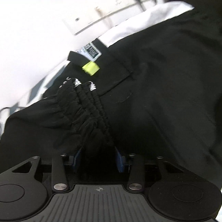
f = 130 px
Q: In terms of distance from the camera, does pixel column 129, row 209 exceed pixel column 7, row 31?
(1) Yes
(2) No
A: 2
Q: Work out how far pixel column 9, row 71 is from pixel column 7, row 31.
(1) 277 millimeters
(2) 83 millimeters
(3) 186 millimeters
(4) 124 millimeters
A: 3
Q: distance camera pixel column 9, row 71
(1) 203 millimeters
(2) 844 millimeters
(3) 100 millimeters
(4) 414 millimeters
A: 4
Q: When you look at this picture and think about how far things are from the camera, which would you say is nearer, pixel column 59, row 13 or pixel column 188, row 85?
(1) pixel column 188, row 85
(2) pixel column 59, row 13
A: 1
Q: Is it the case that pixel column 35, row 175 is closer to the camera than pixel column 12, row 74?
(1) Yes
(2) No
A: 1
